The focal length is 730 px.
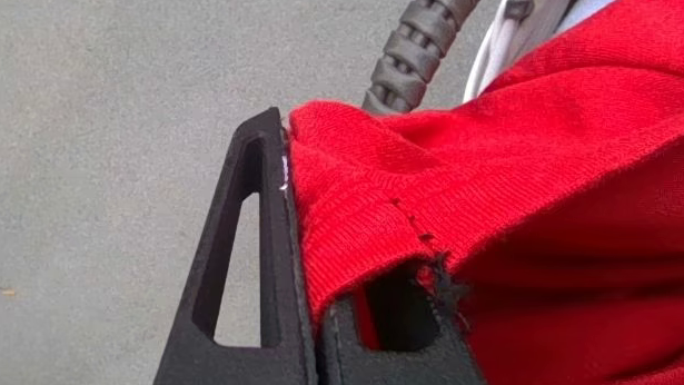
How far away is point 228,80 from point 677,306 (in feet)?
1.590

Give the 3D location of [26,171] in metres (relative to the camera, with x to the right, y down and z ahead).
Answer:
(-0.302, -0.019, 0.655)

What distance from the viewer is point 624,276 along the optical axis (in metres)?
0.144

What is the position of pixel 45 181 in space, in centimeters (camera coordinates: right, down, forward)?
(-28.2, -1.0, 65.3)

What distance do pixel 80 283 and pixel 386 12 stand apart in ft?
1.268

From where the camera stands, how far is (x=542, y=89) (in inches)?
5.68

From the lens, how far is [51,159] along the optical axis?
0.646 meters

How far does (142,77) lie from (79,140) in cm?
9.1

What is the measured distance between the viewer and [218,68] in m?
0.587

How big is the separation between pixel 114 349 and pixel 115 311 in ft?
0.144

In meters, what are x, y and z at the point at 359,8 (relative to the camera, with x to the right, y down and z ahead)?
(0.012, -0.140, 0.553)

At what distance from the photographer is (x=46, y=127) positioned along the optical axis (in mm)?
637

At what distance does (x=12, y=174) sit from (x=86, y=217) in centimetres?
8.7

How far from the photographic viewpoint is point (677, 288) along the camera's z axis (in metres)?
0.146

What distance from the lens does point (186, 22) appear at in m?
0.581

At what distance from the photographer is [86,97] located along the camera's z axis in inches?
24.36

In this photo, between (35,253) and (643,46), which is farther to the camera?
(35,253)

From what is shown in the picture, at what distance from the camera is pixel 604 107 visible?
0.453 feet

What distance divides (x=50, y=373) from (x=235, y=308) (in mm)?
246
